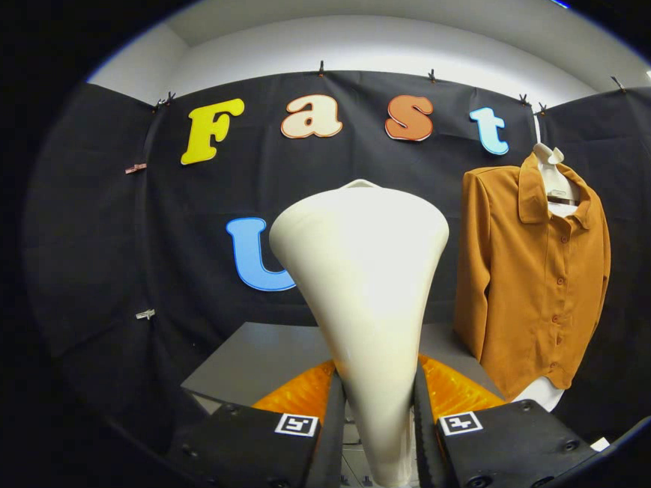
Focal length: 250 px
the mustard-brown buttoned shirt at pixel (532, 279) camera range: 0.34 m.
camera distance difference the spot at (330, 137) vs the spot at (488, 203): 0.51 m.
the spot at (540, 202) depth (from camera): 0.32 m.
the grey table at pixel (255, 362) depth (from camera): 0.44 m.
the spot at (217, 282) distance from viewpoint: 0.92 m.
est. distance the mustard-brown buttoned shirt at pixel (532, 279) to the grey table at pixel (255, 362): 0.59 m.
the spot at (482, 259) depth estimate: 0.37 m.
